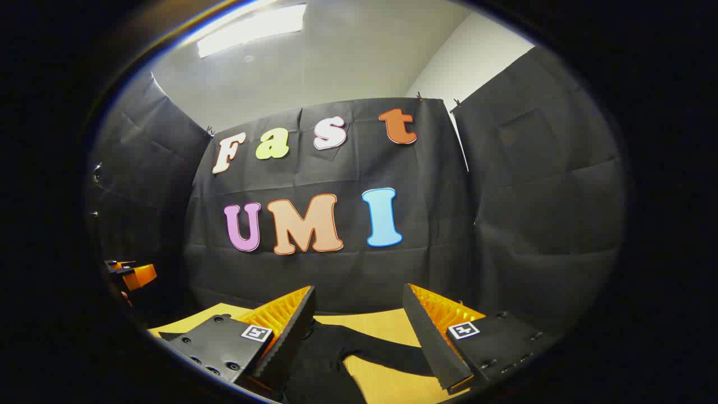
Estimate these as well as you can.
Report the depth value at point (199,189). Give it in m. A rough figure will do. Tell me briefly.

In this image, the depth of point (199,189) is roughly 0.89 m.

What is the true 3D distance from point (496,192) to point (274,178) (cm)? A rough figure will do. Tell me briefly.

Point (274,178) lies at a distance from point (496,192) of about 119 cm.

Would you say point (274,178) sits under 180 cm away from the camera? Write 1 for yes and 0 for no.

1

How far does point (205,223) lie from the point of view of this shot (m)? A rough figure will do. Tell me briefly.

The z-distance from the camera to point (205,223) is 0.88 m.

